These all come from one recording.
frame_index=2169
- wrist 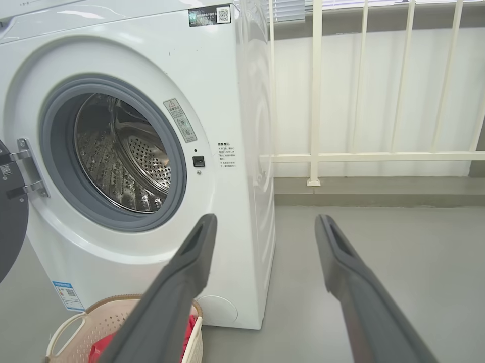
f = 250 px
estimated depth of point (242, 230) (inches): 20.3
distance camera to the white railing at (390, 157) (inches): 50.0
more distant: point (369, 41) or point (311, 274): point (369, 41)
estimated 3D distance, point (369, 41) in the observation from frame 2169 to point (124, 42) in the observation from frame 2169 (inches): 47.8
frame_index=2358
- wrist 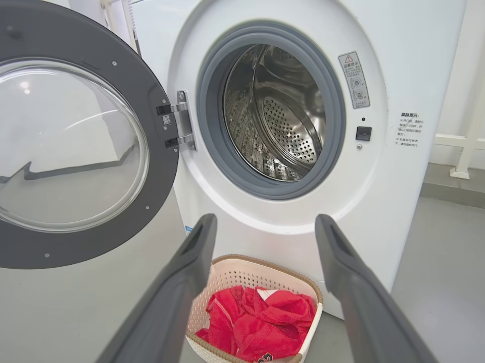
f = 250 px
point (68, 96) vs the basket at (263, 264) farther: basket at (263, 264)
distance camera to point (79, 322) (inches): 26.7
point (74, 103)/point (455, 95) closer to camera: point (74, 103)
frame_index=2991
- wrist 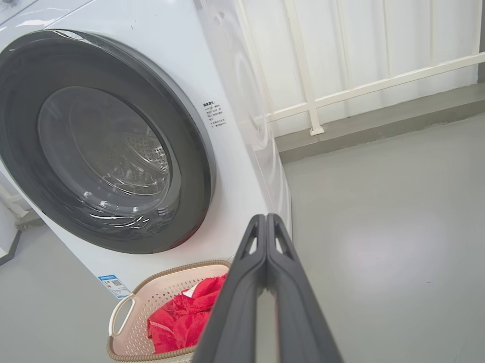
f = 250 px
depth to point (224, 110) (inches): 18.6
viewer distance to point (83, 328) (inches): 32.0
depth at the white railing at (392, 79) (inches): 48.0
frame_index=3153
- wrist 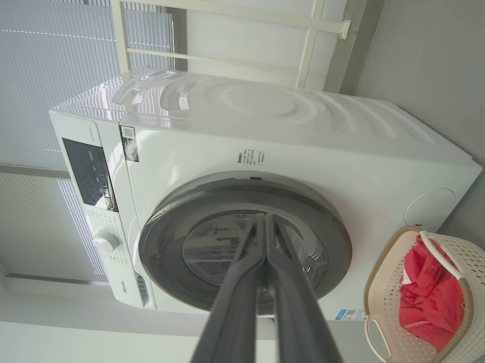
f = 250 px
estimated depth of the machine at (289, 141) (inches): 17.6
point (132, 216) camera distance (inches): 21.7
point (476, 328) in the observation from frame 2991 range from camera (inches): 16.4
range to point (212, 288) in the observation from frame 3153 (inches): 26.0
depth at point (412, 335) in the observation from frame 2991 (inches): 17.7
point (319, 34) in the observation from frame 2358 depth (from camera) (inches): 15.2
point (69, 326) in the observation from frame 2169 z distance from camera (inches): 21.5
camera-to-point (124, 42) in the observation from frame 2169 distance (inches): 17.4
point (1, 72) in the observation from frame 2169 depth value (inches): 20.2
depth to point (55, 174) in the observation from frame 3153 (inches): 62.4
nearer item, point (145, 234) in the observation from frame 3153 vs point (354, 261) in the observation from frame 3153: point (145, 234) in the observation from frame 3153
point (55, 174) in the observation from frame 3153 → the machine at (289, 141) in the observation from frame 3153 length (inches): 66.2
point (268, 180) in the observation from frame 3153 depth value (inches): 17.8
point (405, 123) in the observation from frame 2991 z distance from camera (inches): 45.9
